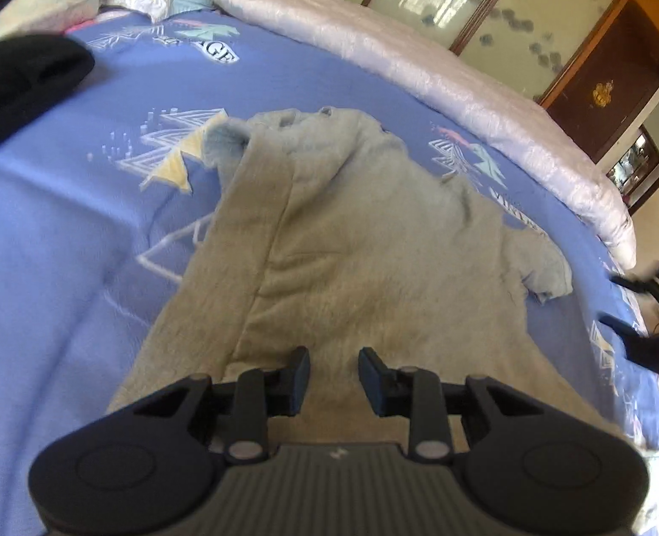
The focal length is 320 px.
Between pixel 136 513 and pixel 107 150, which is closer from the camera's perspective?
pixel 136 513

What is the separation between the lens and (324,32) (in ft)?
1.81

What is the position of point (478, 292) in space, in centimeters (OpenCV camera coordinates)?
(11.0, 1.8, 21.6)

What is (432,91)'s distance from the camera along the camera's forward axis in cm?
58.3

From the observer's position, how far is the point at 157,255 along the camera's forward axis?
155 millimetres

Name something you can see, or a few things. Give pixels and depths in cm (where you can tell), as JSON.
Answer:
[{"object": "rolled white quilt", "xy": [458, 88], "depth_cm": 59.2}, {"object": "blue printed bedsheet", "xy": [76, 228], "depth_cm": 13.9}, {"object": "black garment", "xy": [34, 75]}]

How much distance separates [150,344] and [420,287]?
0.521ft

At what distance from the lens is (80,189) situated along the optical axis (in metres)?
0.15

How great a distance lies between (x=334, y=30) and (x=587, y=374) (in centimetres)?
76.5

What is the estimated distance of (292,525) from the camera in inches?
1.50

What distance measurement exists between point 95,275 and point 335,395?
13.6cm

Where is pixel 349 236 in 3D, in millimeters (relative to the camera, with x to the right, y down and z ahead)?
(12, -20, 197)

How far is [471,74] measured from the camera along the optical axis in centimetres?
84.6

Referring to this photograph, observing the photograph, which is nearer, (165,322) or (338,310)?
(165,322)

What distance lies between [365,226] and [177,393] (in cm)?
15.7

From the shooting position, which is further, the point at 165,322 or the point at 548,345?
the point at 548,345

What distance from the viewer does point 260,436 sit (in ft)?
0.21

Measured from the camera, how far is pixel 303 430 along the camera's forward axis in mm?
127
